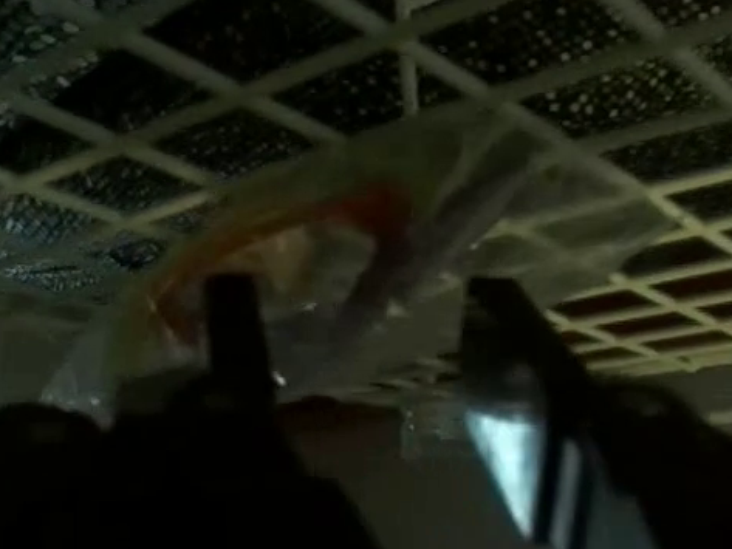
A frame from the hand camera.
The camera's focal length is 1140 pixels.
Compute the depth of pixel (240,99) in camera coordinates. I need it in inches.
~6.8 in

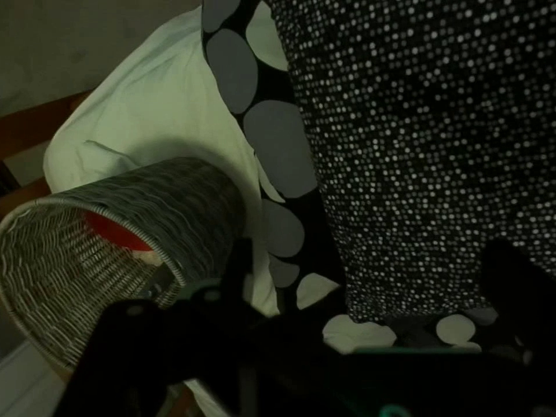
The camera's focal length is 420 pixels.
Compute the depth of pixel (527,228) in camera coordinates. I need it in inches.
~15.3 in

